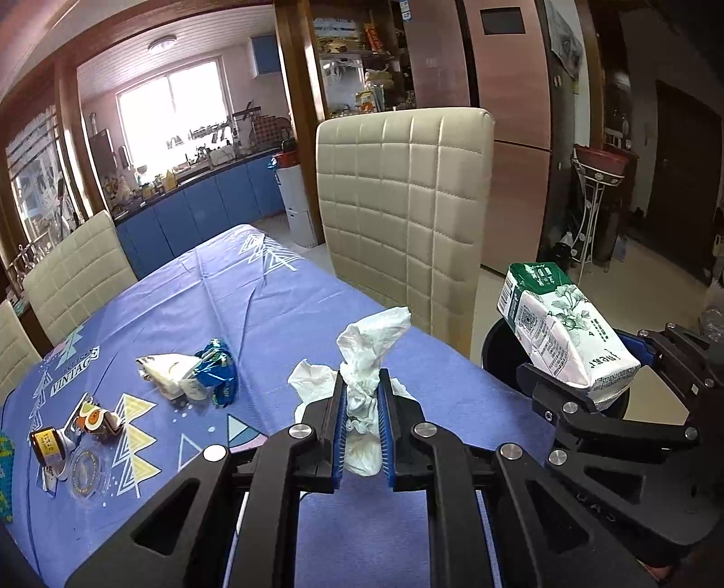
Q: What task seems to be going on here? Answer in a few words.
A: Clearing rubbish off a table
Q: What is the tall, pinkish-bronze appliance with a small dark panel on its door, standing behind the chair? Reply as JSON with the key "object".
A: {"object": "refrigerator"}
Q: what depth is the tablecloth at [254, 312] at
A: Approx. 0.314 meters.
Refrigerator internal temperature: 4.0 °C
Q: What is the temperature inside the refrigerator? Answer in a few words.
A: 4.0 °C
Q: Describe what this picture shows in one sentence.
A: Black gripper jaws hold a crumpled white tissue over a dining table with a blue patterned cloth and some scattered litter, while another gripper at the right holds a green-and-white package, with cream chairs and a kitchen behind.
Q: Nearer to camera: point [178, 400], or point [302, 439]?
A: Point [302, 439].
